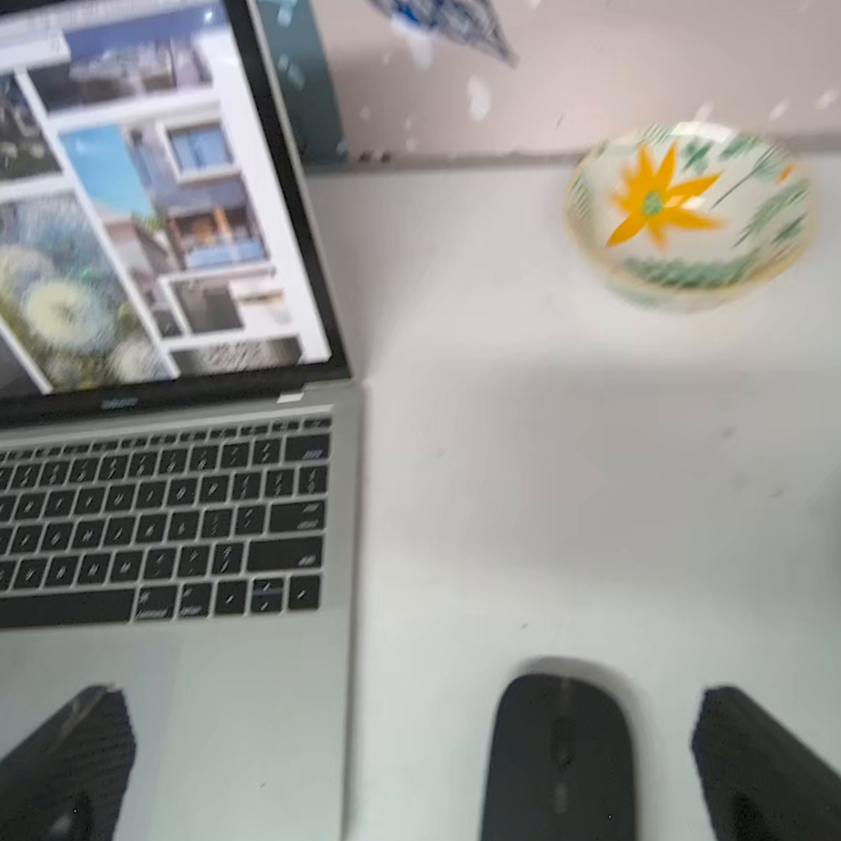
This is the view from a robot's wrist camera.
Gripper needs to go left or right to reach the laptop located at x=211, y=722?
left
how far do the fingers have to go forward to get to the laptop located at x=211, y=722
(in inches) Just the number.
4.4
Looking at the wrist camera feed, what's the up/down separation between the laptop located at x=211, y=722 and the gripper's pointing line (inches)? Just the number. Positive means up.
-6.4
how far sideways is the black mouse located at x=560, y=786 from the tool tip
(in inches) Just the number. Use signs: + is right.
2.2
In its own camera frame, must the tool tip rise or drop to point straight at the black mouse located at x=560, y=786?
down
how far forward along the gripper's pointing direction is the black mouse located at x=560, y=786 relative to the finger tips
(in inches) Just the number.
2.9
